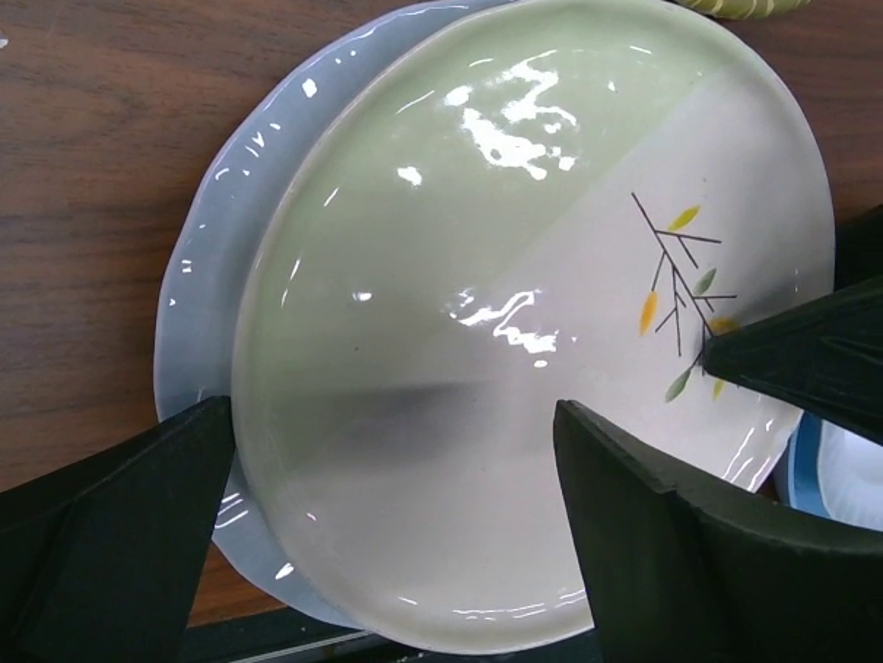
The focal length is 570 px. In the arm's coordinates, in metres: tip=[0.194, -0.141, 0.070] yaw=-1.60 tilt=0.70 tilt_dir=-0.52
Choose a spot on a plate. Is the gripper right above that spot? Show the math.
Plate: pixel (577, 189)
Spot straight below the gripper: (380, 395)
Error right in the picture ~ 0.060 m
Error up in the picture ~ 0.057 m
Picture right, in the arm's axes = (cos(yaw), sin(yaw)) = (cos(-1.60), sin(-1.60)) = (-0.029, -1.000)
Picture up, in the arm's axes = (-sin(yaw), cos(yaw)) = (1.000, -0.029)
Move = error right * picture right + error up * picture up = 0.060 * (-0.029, -1.000) + 0.057 * (1.000, -0.029) = (0.055, -0.062) m
Target = tip + move = (0.194, -0.141) + (0.055, -0.062) = (0.249, -0.203) m
Distance to move = sqrt(0.055**2 + (-0.062)**2) = 0.083 m
Lined up (within 0.02 m)? 0.083 >= 0.02, so no
